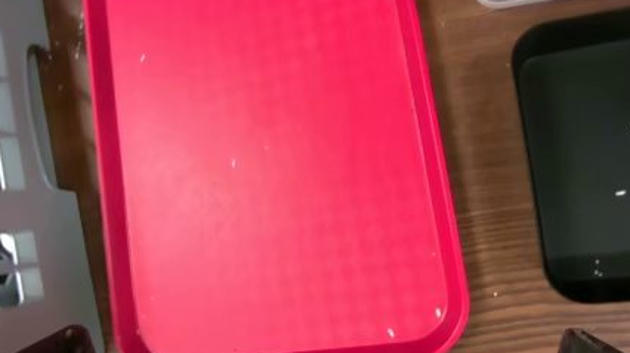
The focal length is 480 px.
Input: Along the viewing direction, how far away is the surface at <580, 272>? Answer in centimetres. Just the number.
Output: 33.3
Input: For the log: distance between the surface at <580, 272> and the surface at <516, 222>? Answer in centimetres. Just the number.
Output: 5.4
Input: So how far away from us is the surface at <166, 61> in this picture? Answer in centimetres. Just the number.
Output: 44.6
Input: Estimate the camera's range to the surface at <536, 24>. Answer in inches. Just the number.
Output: 14.1
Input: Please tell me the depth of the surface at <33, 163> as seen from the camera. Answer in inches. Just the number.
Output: 17.0
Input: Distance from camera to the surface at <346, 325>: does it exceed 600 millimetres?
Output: No
